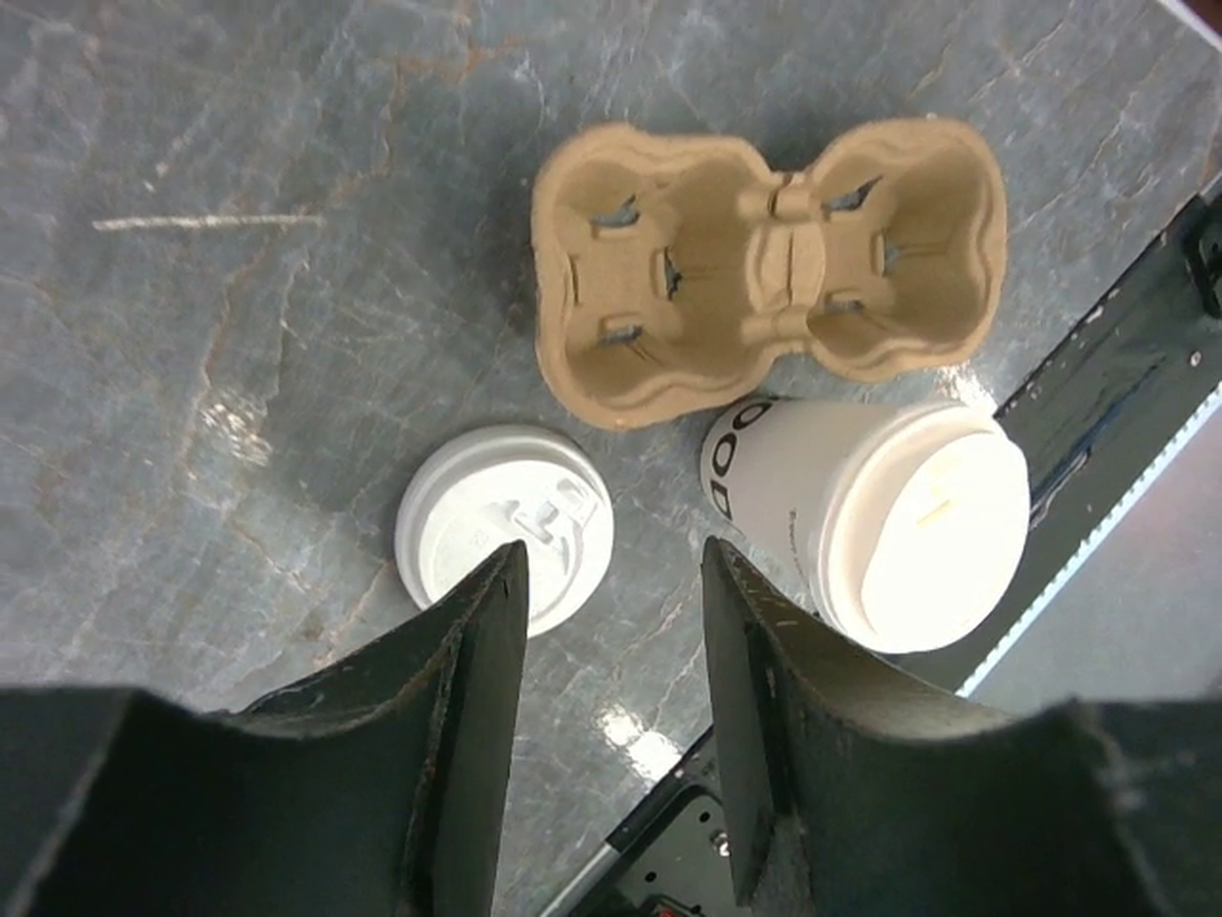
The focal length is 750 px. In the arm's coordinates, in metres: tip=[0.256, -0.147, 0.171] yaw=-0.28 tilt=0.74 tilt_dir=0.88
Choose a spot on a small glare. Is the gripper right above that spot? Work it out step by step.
Small glare: pixel (621, 723)
Going straight down, the gripper lands at: (479, 427)
Error right in the image ≈ 0.063 m
Error up in the image ≈ -0.150 m
Image right, in the arm's axes = (cos(yaw), sin(yaw)) = (cos(-0.28), sin(-0.28)) = (0.961, -0.276)
Image up, in the arm's axes = (-sin(yaw), cos(yaw)) = (0.276, 0.961)
Move = error right × image right + error up × image up = 0.063 × (0.961, -0.276) + (-0.150) × (0.276, 0.961) = (0.019, -0.162) m
Goal = tip + move = (0.256, -0.147) + (0.019, -0.162) = (0.275, -0.309) m
Distance to move = √(0.019² + (-0.162)²) = 0.163 m
Lined up (within 0.02 m)? 0.163 ≥ 0.02, so no
